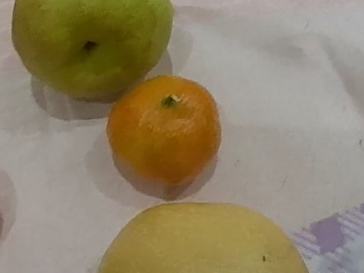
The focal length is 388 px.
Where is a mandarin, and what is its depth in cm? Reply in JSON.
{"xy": [163, 128], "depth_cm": 12.4}
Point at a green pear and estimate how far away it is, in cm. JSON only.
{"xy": [90, 23], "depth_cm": 11.9}
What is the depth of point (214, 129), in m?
0.13
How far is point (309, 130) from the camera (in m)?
0.17
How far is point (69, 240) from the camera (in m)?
0.14
